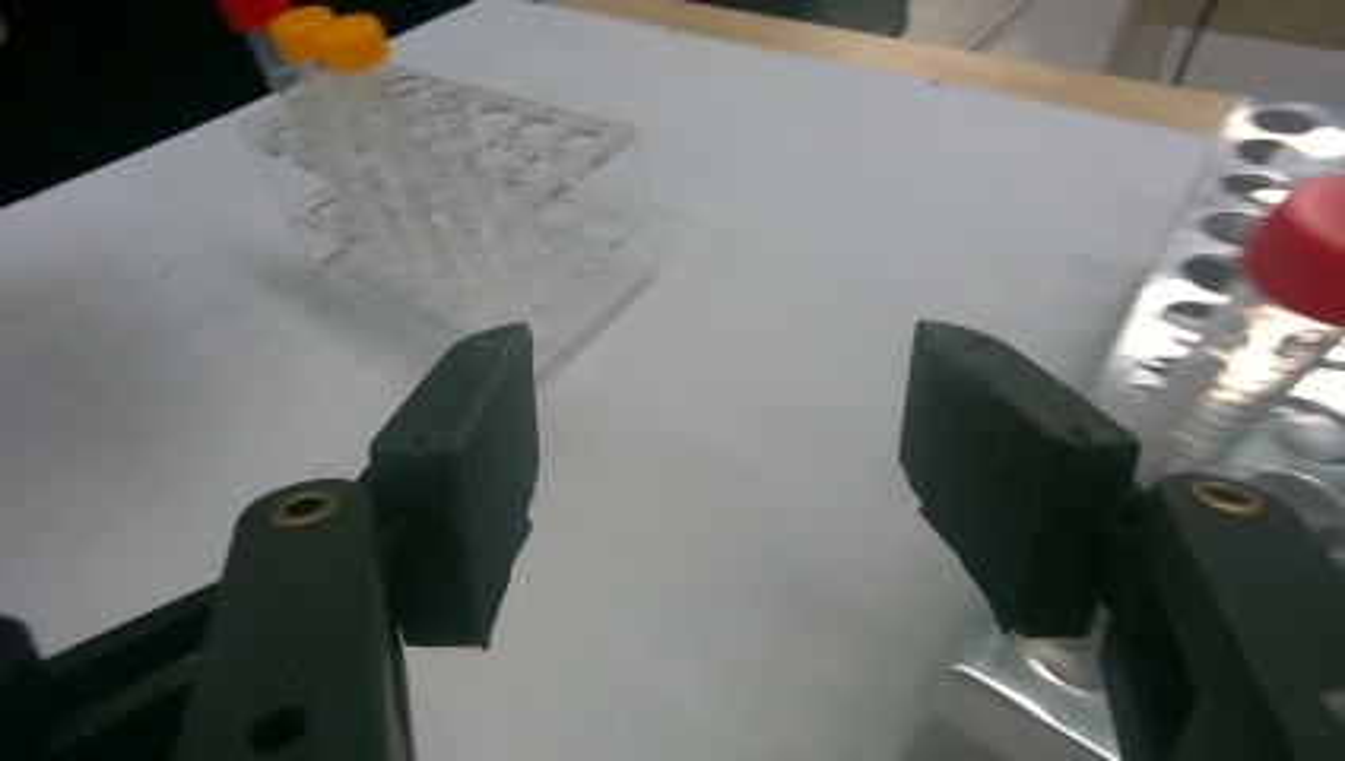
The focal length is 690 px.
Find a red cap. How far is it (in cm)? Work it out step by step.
Location: (1295, 245)
Endpoints: (1294, 188), (1294, 309)
Size in the image = 309 - 188 = 121 px
Actual size ~ 1.7 cm
Depth = focal length * actual size / size in the image = 690 * 1.7 / 121 = 9.7 cm
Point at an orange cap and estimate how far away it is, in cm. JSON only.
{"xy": [353, 39], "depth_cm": 21.4}
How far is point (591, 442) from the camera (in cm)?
25.0
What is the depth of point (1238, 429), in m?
0.115
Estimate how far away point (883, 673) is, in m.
0.187
